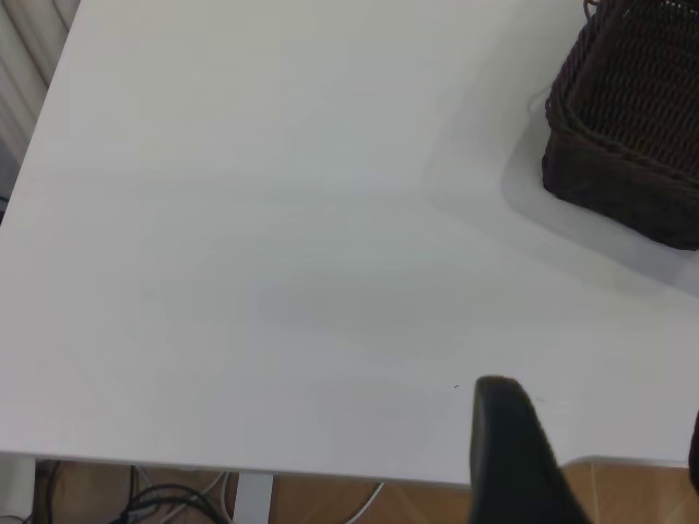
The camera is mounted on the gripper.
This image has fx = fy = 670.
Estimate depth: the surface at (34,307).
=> 49.6 cm
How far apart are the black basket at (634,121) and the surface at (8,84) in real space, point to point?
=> 62.4 cm
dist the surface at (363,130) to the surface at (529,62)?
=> 16.9 cm
